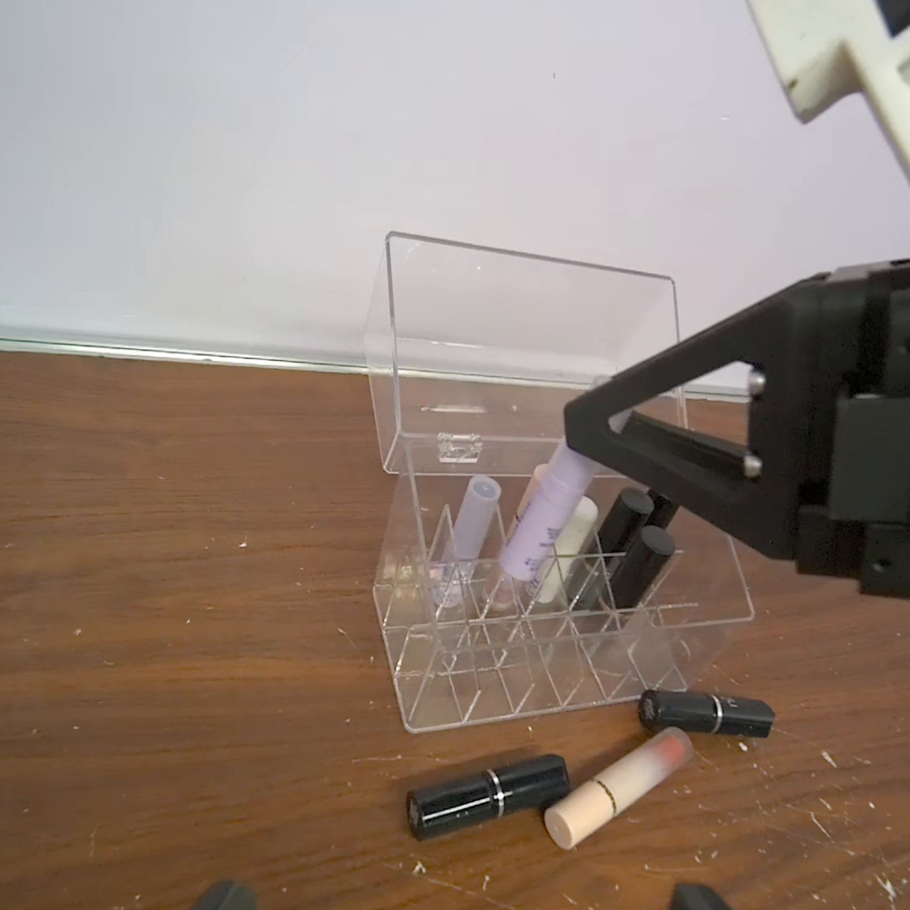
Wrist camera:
The end effector points straight at the white tube at x=565, y=484 after shifting 43 mm to the right and 1 mm up.
The white tube at x=565, y=484 lies ahead of the gripper tips, along the gripper axis, by 160 mm.
